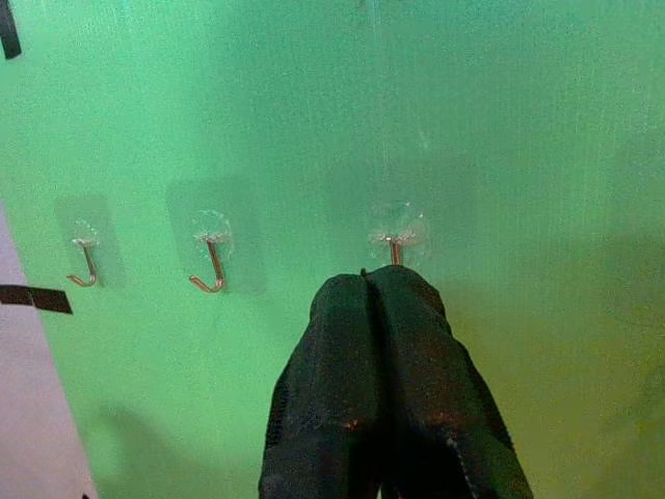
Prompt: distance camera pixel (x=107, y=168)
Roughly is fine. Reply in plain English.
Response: Pixel (x=107, y=168) has a depth from the camera of 213 mm.

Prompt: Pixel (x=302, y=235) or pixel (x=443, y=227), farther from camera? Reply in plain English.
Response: Checking pixel (x=302, y=235) against pixel (x=443, y=227), the farther from the camera turns out to be pixel (x=302, y=235).

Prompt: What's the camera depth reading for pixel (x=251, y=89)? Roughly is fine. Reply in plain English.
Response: Relative to the camera, pixel (x=251, y=89) sits at a depth of 158 mm.

